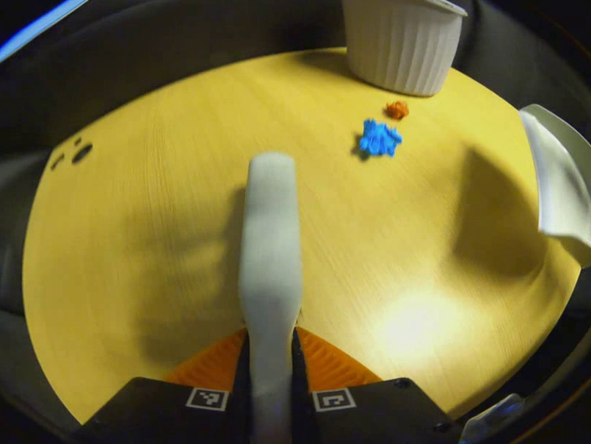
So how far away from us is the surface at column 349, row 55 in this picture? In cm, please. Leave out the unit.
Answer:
29.7
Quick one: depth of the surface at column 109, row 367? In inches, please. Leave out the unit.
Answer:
5.0
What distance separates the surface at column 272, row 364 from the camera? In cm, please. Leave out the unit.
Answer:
9.6
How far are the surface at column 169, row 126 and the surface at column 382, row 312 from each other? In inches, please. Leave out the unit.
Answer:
13.3
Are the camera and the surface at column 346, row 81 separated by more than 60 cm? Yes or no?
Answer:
no
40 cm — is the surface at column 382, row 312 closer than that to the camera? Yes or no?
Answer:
yes
